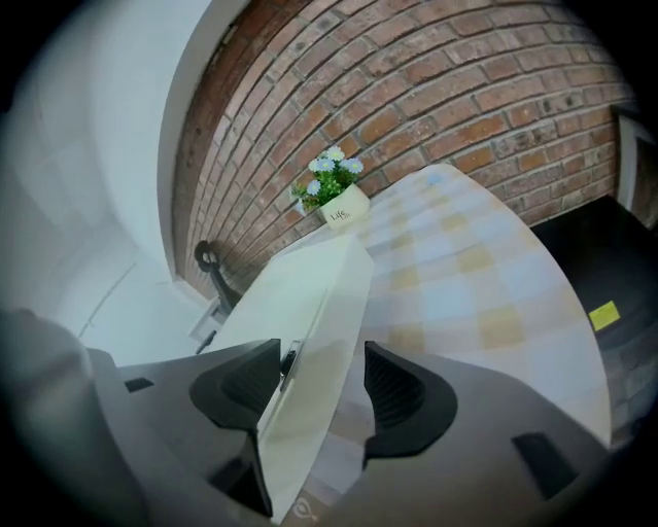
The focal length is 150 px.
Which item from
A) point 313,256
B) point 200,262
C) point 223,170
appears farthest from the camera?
point 200,262

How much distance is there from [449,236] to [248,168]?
0.608 meters

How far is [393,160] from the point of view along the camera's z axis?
0.341 metres

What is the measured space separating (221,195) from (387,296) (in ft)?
2.503

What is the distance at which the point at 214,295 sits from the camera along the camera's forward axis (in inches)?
67.89

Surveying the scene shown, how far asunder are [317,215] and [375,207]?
228 mm

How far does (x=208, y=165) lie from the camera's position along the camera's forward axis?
1.595ft

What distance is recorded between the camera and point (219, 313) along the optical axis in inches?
78.58

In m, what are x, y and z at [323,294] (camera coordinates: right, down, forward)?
(-0.005, 0.028, 0.137)

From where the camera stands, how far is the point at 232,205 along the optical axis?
0.606 m

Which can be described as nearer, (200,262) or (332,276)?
(332,276)

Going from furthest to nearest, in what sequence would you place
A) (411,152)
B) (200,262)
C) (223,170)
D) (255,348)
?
1. (200,262)
2. (223,170)
3. (411,152)
4. (255,348)

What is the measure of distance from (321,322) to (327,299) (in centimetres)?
2.1

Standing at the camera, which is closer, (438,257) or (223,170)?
(438,257)

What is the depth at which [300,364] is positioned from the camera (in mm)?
100

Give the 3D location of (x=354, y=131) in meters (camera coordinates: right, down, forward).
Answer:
(0.065, -0.331, 0.320)

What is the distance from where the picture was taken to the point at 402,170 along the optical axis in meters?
0.351

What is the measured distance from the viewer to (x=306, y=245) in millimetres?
528

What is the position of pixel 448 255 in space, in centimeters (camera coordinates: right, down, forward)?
(13.0, -0.9, 14.5)

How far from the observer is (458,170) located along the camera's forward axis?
233 millimetres

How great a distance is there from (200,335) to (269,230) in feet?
5.379

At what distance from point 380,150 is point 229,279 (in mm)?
1343

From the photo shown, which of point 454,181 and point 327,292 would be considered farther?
point 454,181
